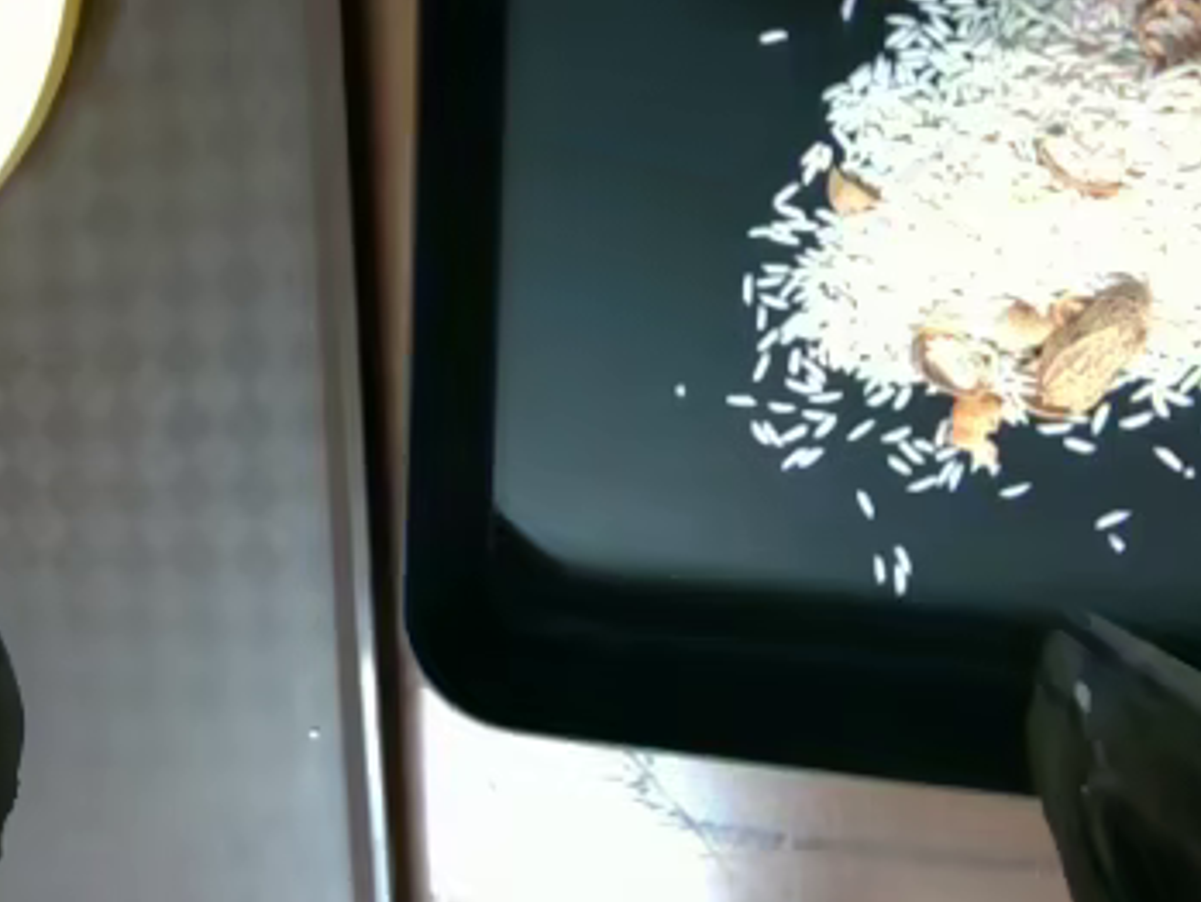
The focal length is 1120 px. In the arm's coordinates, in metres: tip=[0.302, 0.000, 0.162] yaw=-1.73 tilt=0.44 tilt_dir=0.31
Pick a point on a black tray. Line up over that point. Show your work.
Black tray: pixel (645, 604)
Going straight down, the gripper lands at: (656, 435)
Gap right in the picture ≈ -0.002 m
Gap up in the picture ≈ -0.041 m
Picture right, in the arm's axes = (cos(yaw), sin(yaw)) = (cos(-1.73), sin(-1.73)) = (-0.159, -0.987)
Picture up, in the arm's axes = (-sin(yaw), cos(yaw)) = (0.987, -0.159)
Move = gap right × picture right + gap up × picture up = -0.002 × (-0.159, -0.987) + (-0.041) × (0.987, -0.159) = (-0.040, 0.008) m
Target = tip + move = (0.302, 0.000) + (-0.040, 0.008) = (0.262, 0.008) m
Distance to move = √((-0.040)² + 0.008²) = 0.041 m
Lined up to begin with (within 0.02 m)? 0.041 ≥ 0.02, so no
